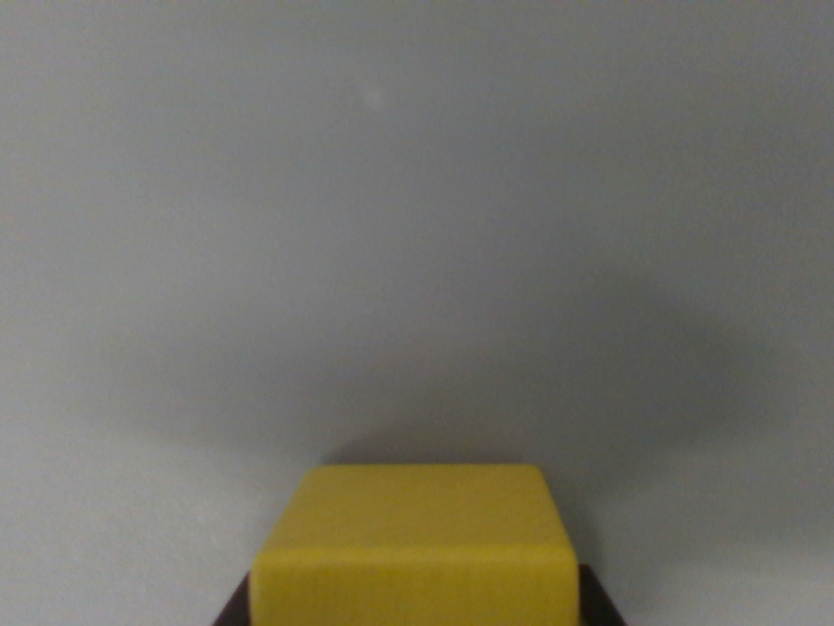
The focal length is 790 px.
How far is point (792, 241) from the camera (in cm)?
14.9
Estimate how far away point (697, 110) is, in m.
0.148
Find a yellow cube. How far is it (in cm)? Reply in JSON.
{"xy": [374, 544], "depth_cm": 10.8}
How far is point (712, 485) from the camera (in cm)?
15.3
